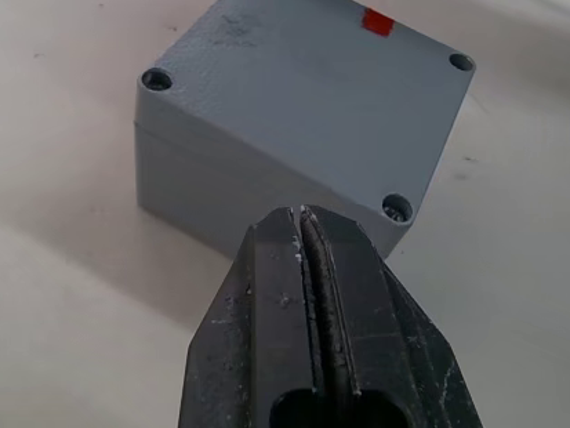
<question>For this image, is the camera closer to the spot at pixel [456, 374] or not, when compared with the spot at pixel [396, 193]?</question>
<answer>yep</answer>
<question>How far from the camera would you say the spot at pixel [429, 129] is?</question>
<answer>14.8 cm</answer>
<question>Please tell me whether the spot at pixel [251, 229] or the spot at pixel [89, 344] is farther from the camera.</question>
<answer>the spot at pixel [89, 344]</answer>
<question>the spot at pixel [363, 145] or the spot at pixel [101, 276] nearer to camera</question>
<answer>the spot at pixel [363, 145]</answer>
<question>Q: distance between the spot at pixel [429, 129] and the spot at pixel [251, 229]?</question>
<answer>8.3 cm</answer>
